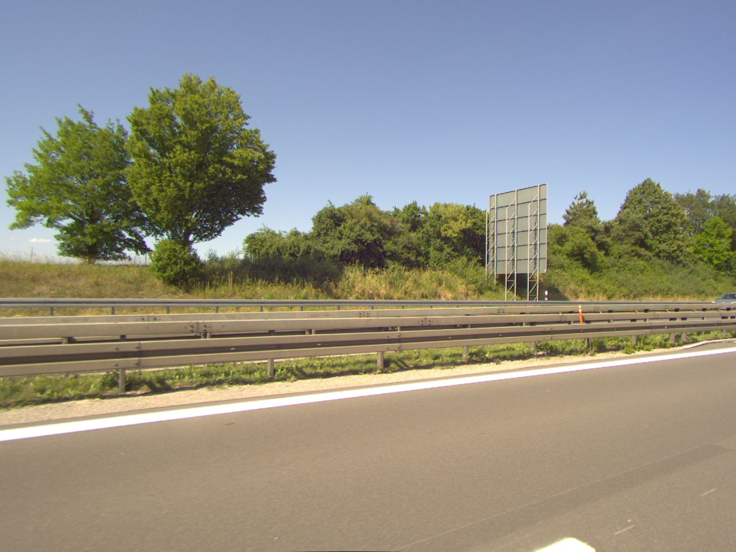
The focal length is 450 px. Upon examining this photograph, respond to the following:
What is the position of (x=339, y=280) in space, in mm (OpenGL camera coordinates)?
(-1667, -269, -26212)

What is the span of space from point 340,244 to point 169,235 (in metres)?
10.8

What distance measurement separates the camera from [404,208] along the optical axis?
36.8 m

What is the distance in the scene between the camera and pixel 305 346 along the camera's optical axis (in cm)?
673

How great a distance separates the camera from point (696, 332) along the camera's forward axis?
1418 cm

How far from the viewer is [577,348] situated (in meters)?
10.5

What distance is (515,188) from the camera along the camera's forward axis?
34.3 m

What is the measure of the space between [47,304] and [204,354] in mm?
13835

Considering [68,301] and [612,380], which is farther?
[68,301]

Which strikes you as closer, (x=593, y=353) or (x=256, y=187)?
(x=593, y=353)

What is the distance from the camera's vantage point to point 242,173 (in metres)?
22.2

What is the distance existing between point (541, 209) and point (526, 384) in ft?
91.8

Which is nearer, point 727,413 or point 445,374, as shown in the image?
point 727,413

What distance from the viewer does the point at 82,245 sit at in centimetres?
2454

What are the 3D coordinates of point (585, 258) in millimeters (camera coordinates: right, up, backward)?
(21592, 1671, -45939)

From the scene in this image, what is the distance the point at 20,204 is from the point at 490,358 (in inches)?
959

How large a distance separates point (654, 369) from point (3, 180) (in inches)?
1180

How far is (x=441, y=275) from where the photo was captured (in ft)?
103

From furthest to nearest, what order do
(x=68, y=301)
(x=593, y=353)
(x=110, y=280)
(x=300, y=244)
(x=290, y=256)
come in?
(x=300, y=244)
(x=290, y=256)
(x=110, y=280)
(x=68, y=301)
(x=593, y=353)

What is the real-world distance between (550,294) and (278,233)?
22.2 meters

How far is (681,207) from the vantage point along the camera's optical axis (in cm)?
6405

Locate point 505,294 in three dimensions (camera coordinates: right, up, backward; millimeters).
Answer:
(10366, -1315, -34652)

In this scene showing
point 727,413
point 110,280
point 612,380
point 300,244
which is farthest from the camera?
point 300,244
